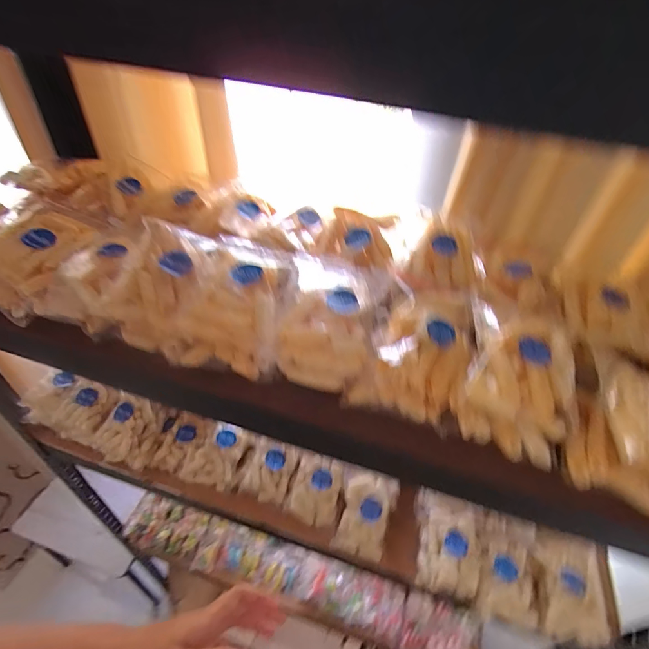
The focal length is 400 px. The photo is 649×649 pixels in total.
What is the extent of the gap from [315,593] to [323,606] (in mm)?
35

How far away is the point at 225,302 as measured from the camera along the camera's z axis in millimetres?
348

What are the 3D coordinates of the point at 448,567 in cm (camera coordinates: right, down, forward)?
(16.0, 31.4, 51.0)

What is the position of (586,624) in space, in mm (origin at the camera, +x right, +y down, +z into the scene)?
(325, 373, 491)

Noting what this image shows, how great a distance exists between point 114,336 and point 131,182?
23.8 centimetres

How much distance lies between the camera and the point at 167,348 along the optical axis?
1.271 feet

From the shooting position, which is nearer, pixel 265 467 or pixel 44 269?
pixel 44 269

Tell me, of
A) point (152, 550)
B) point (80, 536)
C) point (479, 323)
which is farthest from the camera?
point (80, 536)

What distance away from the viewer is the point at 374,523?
530 mm

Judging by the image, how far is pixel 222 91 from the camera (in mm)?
405

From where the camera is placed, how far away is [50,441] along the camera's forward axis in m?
0.641

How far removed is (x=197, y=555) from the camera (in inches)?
41.28

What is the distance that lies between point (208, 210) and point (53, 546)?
1.458 meters

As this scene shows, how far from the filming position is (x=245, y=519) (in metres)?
0.611

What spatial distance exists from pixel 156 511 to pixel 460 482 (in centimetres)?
100.3

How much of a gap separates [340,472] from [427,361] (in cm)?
30.8

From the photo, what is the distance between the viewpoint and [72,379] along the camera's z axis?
24.34 inches

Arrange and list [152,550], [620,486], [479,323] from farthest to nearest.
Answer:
[152,550] → [479,323] → [620,486]

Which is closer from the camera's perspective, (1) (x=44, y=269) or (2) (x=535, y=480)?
(2) (x=535, y=480)

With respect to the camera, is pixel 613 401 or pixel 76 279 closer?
pixel 613 401

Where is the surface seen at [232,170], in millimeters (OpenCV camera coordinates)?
(-149, -251, 643)

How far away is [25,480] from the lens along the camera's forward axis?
194.1cm

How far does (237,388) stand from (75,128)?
1.682 ft
